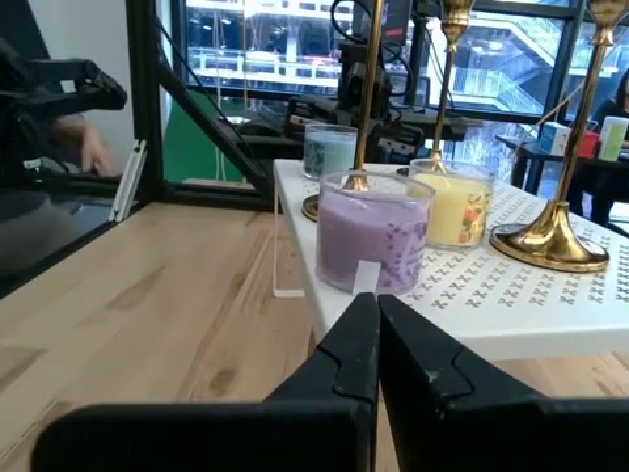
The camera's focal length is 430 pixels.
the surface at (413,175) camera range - 24.7 centimeters
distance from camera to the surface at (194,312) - 44.8 centimeters
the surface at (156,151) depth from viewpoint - 75.0 centimeters
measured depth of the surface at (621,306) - 18.5 centimeters
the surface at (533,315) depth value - 17.3 centimeters
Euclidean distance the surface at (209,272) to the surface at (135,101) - 36.1 centimeters
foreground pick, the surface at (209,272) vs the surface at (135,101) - the surface at (209,272)
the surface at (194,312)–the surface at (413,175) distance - 29.4 centimeters
